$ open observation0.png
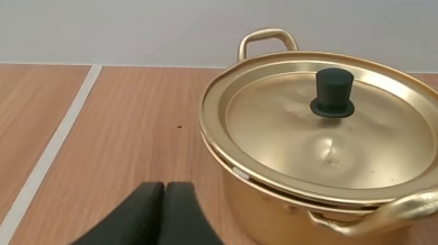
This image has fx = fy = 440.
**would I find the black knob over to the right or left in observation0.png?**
right

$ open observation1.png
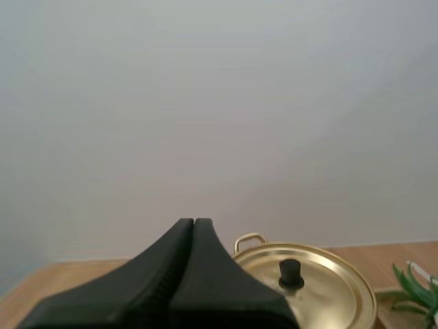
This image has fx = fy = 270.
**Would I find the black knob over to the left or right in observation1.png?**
right

